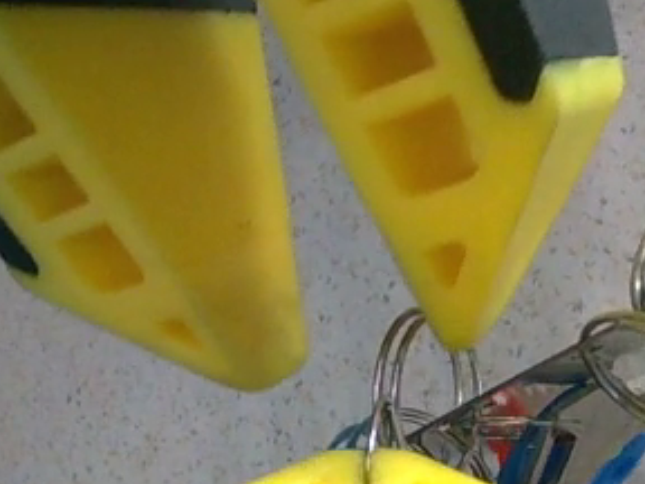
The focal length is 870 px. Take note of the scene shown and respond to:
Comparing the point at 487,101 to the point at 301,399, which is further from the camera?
the point at 301,399

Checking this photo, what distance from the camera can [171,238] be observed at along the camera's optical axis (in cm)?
11.5

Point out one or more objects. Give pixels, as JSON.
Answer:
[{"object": "keyring", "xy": [410, 357]}, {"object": "keys", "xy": [590, 455]}]

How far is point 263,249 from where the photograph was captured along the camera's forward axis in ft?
0.43

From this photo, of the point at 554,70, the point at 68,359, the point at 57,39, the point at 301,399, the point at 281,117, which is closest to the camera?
the point at 554,70

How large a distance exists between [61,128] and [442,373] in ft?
0.72

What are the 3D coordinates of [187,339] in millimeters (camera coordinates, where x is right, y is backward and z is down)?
(-18, -120, 13)

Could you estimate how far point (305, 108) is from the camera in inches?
14.55

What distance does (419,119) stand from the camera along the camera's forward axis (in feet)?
0.30

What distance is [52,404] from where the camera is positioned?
452 mm

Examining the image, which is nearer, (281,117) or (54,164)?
(54,164)

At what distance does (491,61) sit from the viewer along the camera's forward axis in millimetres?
82

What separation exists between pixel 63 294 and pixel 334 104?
52mm

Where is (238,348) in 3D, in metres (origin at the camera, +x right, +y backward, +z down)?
(-0.011, -0.120, 0.014)

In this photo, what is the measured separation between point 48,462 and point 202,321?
14.36 inches

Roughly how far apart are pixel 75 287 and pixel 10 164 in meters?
0.02

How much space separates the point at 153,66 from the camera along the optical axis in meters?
0.12

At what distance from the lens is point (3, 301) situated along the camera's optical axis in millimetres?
498
